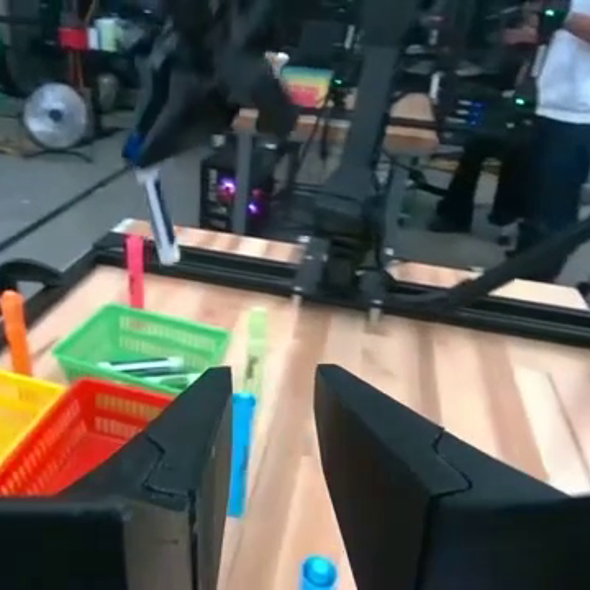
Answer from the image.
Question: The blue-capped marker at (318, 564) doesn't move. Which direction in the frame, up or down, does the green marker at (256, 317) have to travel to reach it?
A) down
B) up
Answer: A

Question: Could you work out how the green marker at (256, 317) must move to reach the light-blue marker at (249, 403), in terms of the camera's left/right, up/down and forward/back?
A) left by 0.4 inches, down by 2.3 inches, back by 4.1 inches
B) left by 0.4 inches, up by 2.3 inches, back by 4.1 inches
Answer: A

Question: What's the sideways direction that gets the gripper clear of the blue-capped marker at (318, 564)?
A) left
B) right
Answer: A

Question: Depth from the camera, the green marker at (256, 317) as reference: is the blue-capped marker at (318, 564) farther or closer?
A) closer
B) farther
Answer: A

